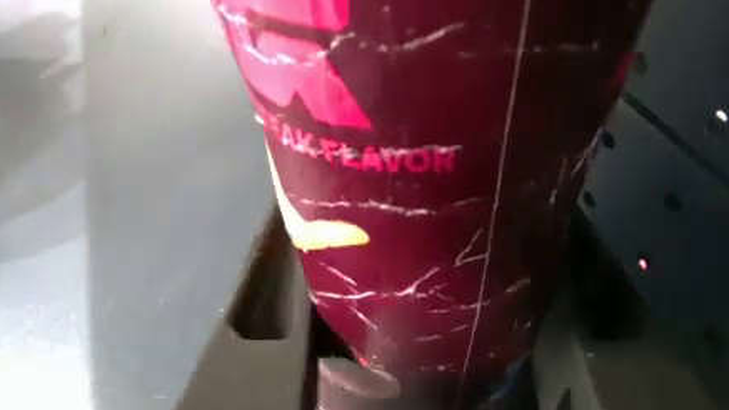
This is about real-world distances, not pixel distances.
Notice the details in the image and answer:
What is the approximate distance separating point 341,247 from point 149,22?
25.9 cm

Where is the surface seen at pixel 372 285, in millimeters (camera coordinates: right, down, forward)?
(1, 11, 78)

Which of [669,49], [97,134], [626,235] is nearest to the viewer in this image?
[669,49]

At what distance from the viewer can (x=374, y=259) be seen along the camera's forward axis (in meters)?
0.073

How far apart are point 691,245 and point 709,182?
1.8 centimetres

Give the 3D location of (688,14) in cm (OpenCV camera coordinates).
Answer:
(6.5, -3.9, 10.6)

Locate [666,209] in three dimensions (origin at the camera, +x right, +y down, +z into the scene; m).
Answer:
(0.074, 0.001, 0.130)

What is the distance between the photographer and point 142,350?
0.542 ft

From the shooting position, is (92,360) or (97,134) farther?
(97,134)

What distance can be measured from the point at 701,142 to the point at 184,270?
15.3 cm

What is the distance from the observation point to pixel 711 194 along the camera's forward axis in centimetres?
11.6

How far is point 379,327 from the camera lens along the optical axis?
86 millimetres

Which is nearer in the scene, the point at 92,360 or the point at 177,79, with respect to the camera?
the point at 92,360

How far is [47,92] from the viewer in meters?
0.254

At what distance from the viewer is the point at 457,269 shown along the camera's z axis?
73mm

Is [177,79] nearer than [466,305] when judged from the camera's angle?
No

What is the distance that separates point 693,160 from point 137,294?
163mm

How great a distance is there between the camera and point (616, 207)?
0.482 feet

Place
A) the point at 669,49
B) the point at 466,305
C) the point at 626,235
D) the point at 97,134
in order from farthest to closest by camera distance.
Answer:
1. the point at 97,134
2. the point at 626,235
3. the point at 669,49
4. the point at 466,305

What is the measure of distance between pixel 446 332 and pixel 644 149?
80 millimetres

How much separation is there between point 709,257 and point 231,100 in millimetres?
189

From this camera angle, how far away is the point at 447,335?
0.085 metres

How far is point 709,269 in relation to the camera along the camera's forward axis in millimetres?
122
